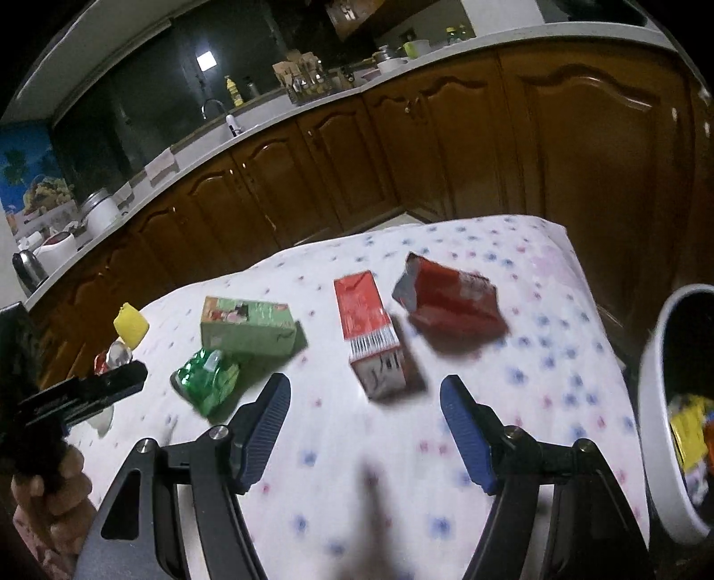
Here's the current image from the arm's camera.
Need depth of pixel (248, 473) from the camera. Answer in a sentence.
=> Pixel (248, 473) sits 6.4 centimeters from the camera.
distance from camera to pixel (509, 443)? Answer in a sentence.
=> The camera's distance to pixel (509, 443) comes out to 6.7 centimeters.
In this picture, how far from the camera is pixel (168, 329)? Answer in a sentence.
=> Seen from the camera, pixel (168, 329) lies at a depth of 39.0 centimeters.
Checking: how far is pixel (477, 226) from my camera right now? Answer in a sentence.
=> The scene depth at pixel (477, 226) is 29.4 centimeters.
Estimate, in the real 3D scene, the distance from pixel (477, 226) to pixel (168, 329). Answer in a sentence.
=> Pixel (168, 329) lies at a distance from pixel (477, 226) of about 50.1 centimeters.
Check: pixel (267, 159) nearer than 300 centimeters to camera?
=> Yes
